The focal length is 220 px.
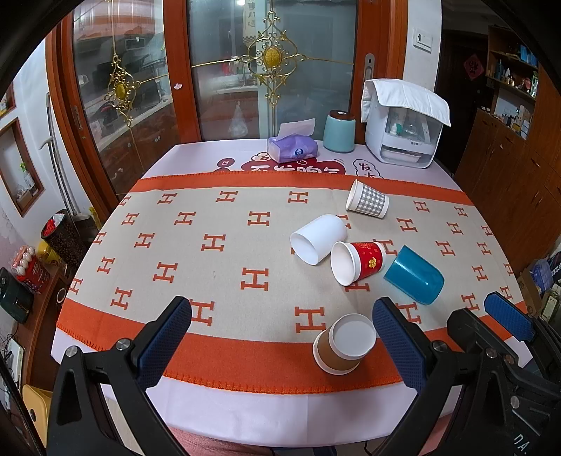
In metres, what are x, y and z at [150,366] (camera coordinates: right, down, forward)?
(-0.051, 0.051, 0.063)

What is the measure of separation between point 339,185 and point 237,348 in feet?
1.50

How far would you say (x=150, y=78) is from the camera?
58.6 cm

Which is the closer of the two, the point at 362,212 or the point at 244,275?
the point at 244,275

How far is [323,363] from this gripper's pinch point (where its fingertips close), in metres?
0.18

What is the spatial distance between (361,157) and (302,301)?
56.7cm

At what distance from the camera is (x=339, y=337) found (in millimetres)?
213

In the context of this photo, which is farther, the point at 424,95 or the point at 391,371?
the point at 424,95

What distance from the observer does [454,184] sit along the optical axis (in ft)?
1.96

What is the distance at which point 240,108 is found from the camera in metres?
0.71

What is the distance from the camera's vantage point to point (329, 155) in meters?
0.67

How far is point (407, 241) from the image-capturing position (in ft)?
1.35

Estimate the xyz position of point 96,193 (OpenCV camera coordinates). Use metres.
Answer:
(-1.087, -0.268, 0.923)

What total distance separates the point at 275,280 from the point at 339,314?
11.9 centimetres

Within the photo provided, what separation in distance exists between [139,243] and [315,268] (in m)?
0.38

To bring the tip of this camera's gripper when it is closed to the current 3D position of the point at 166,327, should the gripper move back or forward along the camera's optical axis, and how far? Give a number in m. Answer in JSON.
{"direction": "back", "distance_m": 0.050}

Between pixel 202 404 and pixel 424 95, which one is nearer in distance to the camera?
pixel 202 404

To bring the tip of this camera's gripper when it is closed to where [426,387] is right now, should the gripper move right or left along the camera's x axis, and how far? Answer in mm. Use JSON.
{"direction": "right", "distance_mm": 48}

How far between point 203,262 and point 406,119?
722mm

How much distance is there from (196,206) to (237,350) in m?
0.34

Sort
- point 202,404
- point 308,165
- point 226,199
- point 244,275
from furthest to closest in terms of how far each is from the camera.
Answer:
point 308,165, point 226,199, point 244,275, point 202,404

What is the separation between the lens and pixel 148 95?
2.112 feet

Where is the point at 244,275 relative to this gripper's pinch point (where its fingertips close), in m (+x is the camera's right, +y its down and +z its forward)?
(-0.059, 0.028, 0.231)

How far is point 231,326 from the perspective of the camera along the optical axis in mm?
299

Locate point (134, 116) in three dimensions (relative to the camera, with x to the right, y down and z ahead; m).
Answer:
(-0.662, -0.556, 0.706)

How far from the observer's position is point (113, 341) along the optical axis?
257 millimetres

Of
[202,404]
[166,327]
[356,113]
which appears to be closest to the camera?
[166,327]
